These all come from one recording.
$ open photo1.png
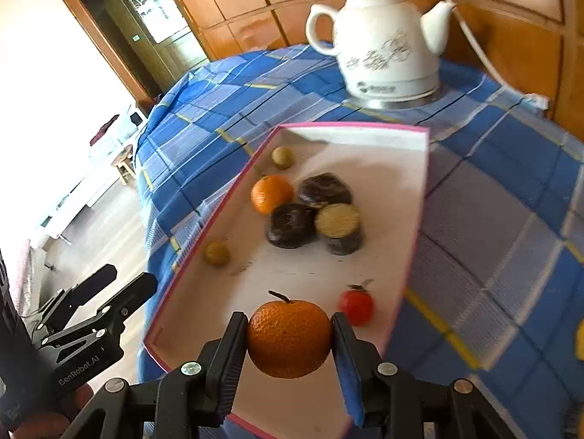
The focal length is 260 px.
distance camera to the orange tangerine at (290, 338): 10 centimeters
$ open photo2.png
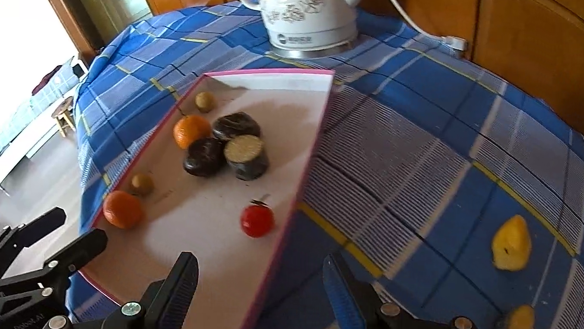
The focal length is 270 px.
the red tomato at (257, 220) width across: 3 centimeters
